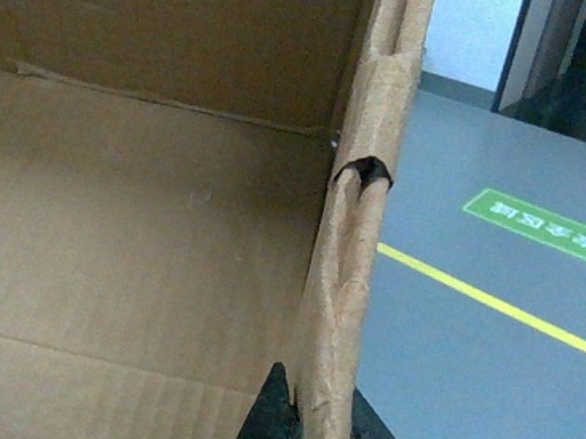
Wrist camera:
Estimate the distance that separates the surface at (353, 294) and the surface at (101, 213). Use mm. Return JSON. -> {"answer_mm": 243}
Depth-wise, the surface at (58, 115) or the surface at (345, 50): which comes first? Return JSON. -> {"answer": "surface at (345, 50)"}
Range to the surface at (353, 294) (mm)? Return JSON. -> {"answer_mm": 78}
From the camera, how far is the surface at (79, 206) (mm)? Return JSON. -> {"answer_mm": 300}
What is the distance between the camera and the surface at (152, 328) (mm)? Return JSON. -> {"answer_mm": 268}
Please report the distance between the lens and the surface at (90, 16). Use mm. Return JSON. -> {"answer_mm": 298}
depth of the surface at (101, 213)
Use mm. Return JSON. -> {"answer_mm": 299}
